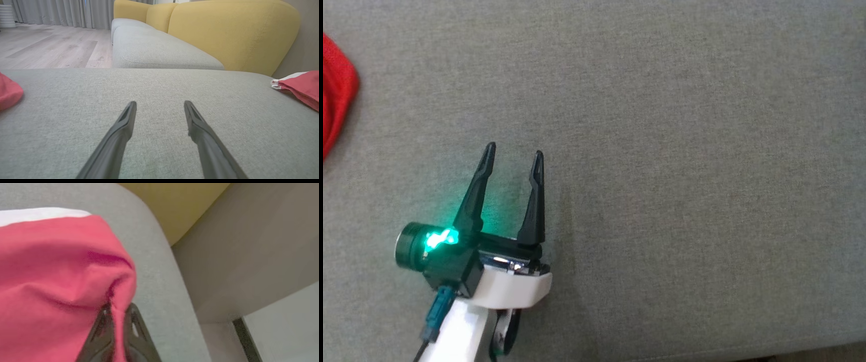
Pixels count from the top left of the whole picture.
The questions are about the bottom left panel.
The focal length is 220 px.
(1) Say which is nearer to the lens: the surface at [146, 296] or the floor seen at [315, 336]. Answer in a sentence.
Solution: That's the surface at [146, 296].
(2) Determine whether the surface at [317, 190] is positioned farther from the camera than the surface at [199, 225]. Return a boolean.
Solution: false
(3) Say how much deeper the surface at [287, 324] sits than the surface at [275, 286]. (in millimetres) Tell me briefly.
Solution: Close to 108 mm.
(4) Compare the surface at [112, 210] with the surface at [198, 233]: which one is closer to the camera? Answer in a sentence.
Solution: The surface at [112, 210] is in front.
